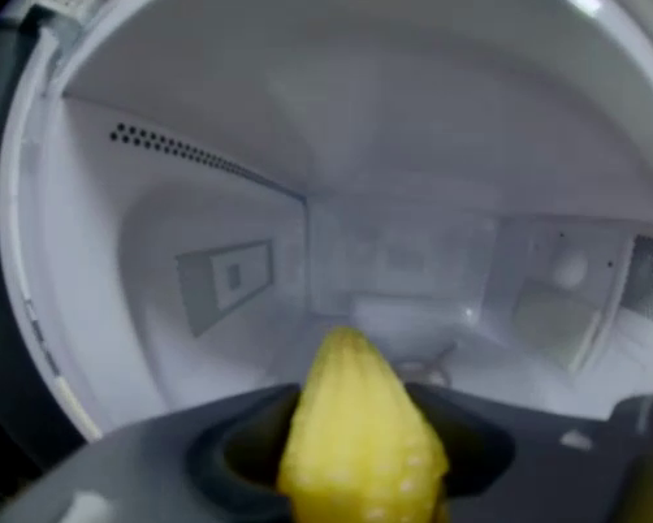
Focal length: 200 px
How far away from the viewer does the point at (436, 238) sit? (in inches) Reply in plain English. The depth of the point at (436, 238) is 9.7 inches.
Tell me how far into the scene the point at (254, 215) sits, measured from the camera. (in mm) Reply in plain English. The point at (254, 215) sits 179 millimeters from the camera.
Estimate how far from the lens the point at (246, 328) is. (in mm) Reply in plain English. Relative to the camera, the point at (246, 328) sits at a depth of 162 millimeters.
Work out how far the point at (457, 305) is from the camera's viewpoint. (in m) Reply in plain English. In this image, the depth of the point at (457, 305) is roughly 0.257 meters.
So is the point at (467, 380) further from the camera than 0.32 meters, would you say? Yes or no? No.
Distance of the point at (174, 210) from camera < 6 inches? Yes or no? Yes.
